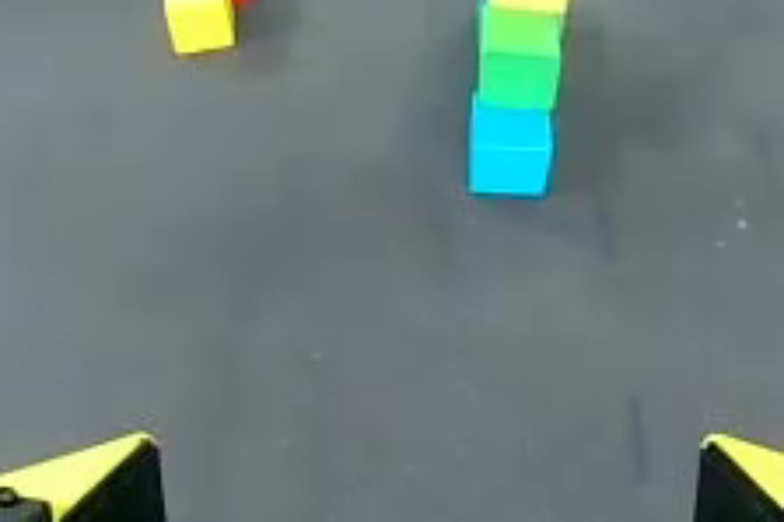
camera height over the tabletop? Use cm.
23.4
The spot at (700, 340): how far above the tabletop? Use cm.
0.0
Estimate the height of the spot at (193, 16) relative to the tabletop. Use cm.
2.0
